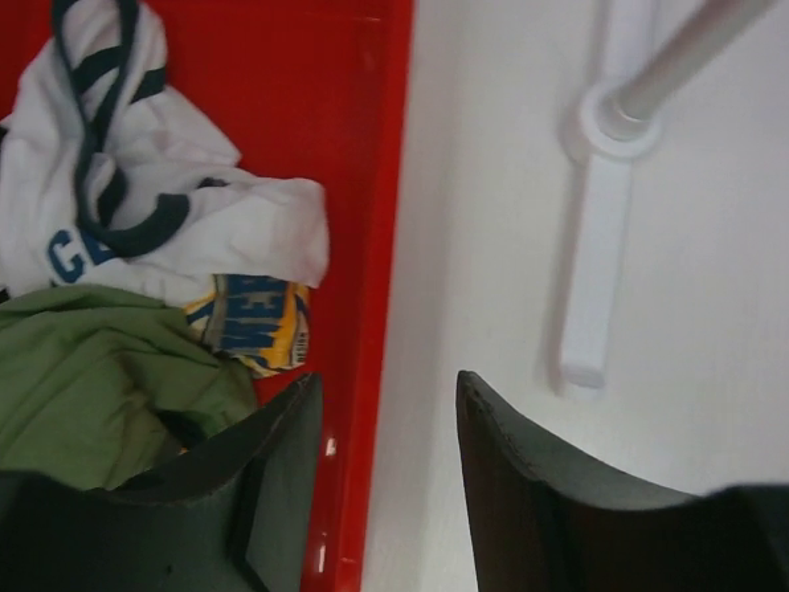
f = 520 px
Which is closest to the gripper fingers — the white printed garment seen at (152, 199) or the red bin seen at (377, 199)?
red bin
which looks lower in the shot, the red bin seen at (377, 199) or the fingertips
the fingertips
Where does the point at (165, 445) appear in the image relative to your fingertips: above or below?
below
